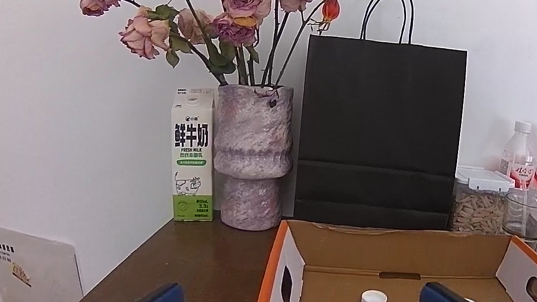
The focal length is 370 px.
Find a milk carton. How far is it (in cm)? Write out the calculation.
Location: (193, 107)
Edge pixels: (191, 220), (193, 89)
Size in the image = √((193 − 191)² + (220 − 89)²) = 131 px
Physical size ≈ 23.0 cm
Depth = focal length × physical size / size in the image = 370 × 23.0 / 131 = 65.0 cm
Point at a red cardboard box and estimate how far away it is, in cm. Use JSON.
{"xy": [320, 268], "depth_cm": 49.2}
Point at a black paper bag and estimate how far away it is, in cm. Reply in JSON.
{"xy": [380, 107], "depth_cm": 55.0}
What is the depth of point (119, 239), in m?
0.786
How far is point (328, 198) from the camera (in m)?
0.592
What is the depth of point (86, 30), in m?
0.662
